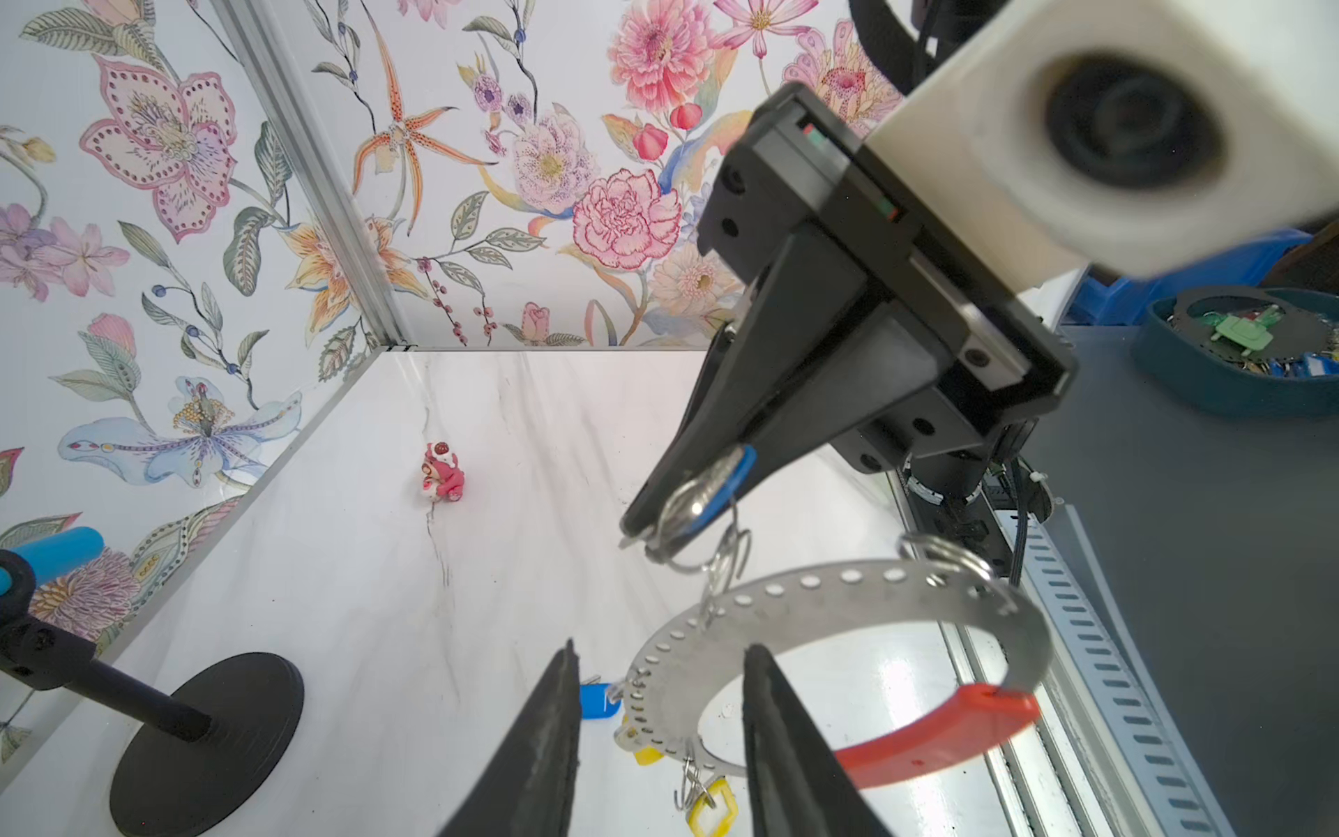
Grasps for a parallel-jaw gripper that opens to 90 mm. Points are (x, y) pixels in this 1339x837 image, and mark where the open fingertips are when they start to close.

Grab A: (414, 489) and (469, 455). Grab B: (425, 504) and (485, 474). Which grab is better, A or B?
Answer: A

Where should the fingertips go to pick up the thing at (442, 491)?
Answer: [[418, 478], [467, 467]]

